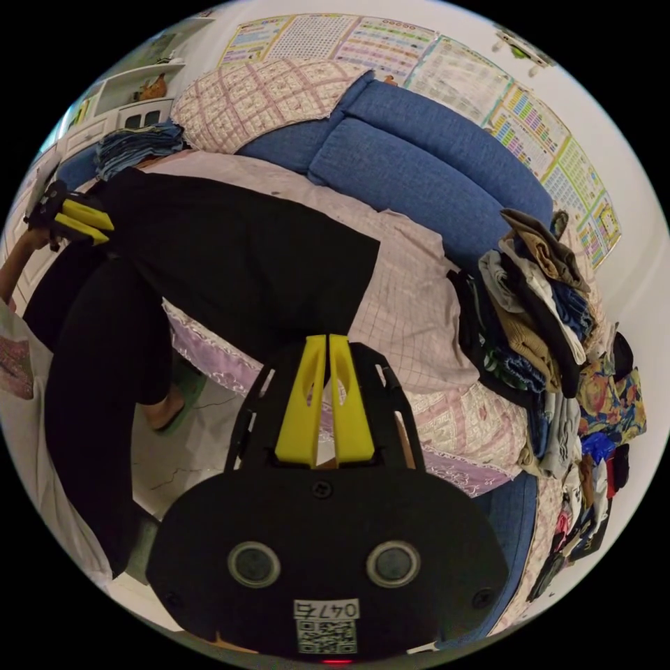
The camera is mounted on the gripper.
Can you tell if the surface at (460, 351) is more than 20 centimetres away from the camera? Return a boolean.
true
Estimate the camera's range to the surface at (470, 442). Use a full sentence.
The camera's distance to the surface at (470, 442) comes out to 35.9 centimetres.
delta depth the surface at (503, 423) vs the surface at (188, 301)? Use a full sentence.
Relative to the camera, the surface at (503, 423) is deeper than the surface at (188, 301) by 14.7 centimetres.
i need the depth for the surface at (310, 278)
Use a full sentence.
From the lens, the surface at (310, 278) is about 33.4 centimetres away.
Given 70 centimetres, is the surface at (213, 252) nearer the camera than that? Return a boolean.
true
